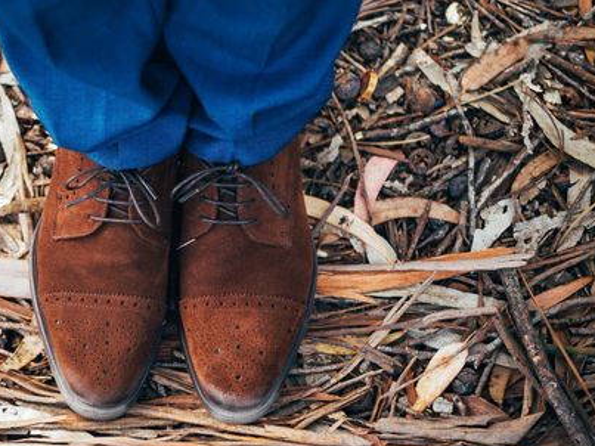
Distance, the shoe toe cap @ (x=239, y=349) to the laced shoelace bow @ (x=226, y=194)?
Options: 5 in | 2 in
5 in
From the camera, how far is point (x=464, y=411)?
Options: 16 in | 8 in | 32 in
32 in
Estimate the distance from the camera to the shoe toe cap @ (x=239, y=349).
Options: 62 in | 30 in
30 in
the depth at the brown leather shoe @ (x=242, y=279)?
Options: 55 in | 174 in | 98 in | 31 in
31 in
